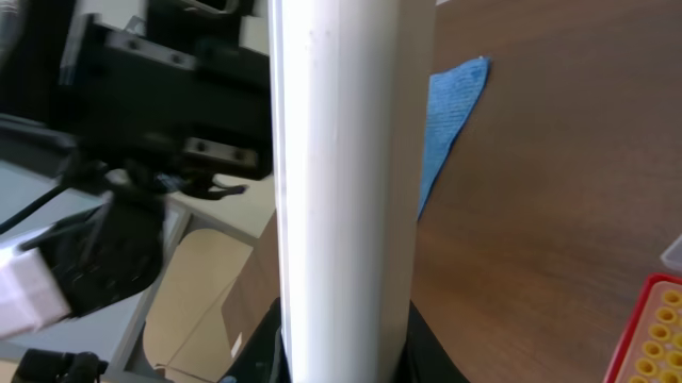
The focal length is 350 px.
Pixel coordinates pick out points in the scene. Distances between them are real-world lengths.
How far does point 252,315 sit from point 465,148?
52.3 centimetres

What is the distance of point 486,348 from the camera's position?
0.960 feet

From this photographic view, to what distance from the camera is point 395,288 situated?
6.3cm

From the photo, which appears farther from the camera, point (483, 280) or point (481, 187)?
point (481, 187)

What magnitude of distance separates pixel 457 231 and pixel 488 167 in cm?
7.9

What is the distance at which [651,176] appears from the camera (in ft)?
0.83

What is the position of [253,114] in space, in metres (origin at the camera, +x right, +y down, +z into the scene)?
(-0.046, -0.043, 0.190)

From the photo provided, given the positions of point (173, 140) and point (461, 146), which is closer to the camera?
point (173, 140)

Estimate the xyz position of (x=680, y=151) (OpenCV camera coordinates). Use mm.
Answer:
(244, -30, 248)

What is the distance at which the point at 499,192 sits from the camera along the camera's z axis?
1.173 ft

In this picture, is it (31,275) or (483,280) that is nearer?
(31,275)

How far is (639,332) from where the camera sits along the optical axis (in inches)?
6.86

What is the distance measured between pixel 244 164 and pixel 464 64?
420mm

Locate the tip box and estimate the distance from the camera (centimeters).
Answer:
(650, 330), 17.2 centimeters

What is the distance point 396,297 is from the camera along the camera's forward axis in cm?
6.4

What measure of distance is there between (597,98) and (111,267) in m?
0.42

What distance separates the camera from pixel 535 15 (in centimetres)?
43.7

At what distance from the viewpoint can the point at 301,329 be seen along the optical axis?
6.3cm
